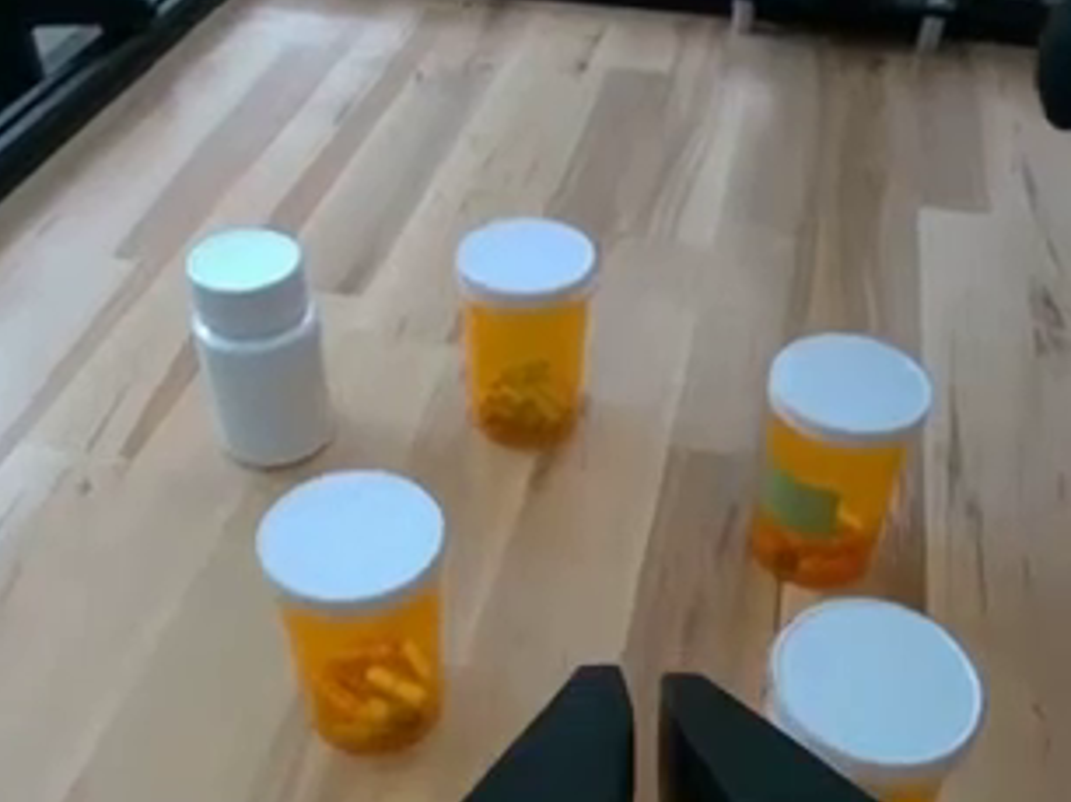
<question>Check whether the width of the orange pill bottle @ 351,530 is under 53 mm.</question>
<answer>Yes.</answer>
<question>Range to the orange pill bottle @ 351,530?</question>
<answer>It's about 10.7 in away.</answer>
